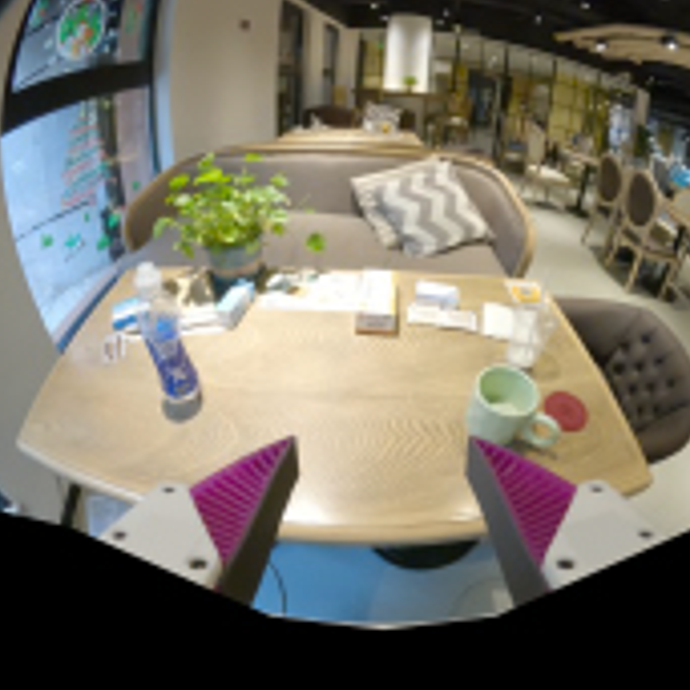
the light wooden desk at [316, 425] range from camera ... 52.8 centimetres
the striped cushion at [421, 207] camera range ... 136.1 centimetres
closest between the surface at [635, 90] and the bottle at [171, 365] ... the bottle at [171, 365]
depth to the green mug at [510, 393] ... 52.1 centimetres
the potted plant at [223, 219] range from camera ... 65.5 centimetres
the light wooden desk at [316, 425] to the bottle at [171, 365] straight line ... 24.1 centimetres
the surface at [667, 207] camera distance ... 174.0 centimetres
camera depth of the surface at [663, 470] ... 102.6 centimetres
